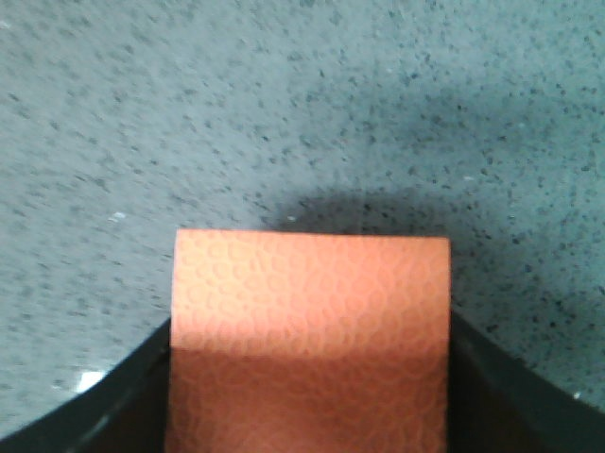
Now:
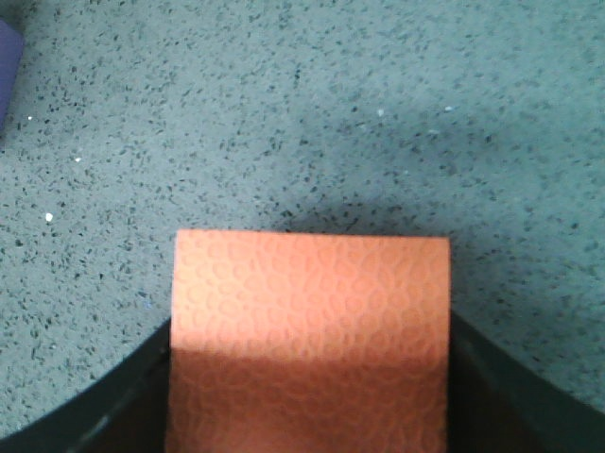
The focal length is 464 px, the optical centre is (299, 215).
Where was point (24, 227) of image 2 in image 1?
out of view
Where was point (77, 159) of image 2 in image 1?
out of view
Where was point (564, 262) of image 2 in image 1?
[86, 175]
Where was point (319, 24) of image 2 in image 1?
out of view
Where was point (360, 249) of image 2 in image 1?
moved
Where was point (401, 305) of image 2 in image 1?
moved
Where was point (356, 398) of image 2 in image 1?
moved
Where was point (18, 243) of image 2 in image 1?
out of view
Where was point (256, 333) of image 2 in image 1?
moved
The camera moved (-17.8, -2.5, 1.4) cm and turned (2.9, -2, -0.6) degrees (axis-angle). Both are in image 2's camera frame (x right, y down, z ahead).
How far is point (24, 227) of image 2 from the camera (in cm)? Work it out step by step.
Same point in image 1: out of view, so can't triangulate
Estimated depth ≈ 20.1 cm
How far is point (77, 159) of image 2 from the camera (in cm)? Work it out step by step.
Same point in image 1: out of view, so can't triangulate
Estimated depth ≈ 20.5 cm
